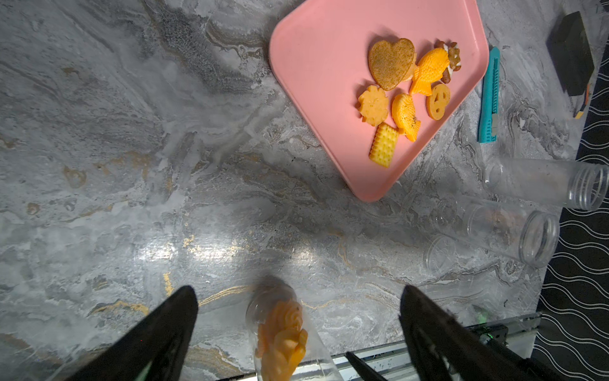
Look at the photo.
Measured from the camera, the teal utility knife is 35.2 centimetres away.
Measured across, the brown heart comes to 4.8 centimetres.
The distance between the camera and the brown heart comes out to 24.4 centimetres.
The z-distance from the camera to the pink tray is 22.9 centimetres.
